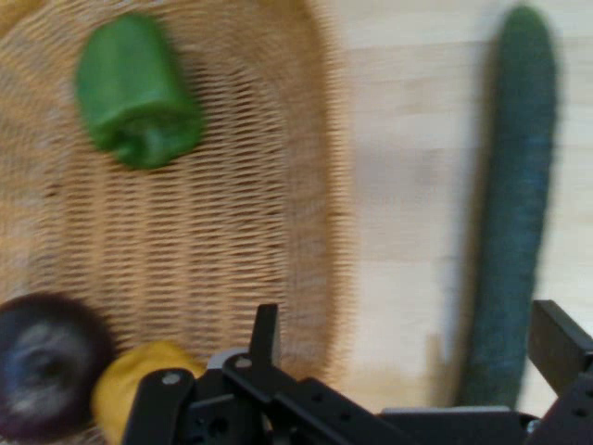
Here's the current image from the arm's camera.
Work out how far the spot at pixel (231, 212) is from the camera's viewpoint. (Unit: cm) approx. 35.7 centimetres
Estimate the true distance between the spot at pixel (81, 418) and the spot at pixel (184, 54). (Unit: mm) approx. 241 millimetres
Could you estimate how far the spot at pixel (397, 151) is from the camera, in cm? approx. 35.0 centimetres
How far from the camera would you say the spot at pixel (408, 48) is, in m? approx. 0.365 metres
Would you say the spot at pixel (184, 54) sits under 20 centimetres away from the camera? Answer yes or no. no
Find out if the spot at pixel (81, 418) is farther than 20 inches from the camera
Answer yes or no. no
